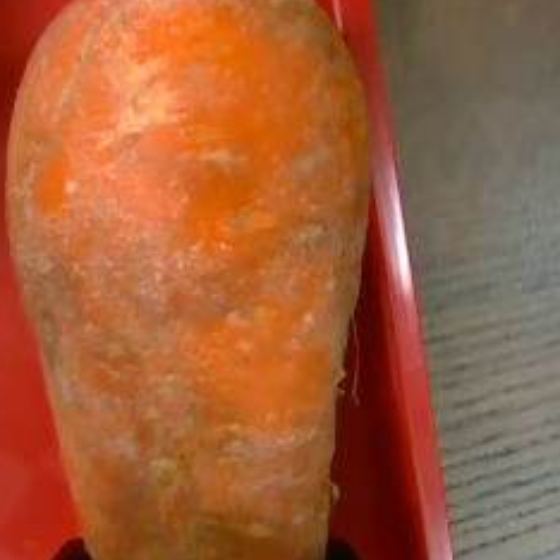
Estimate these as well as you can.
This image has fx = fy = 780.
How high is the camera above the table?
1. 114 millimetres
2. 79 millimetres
1. 114 millimetres
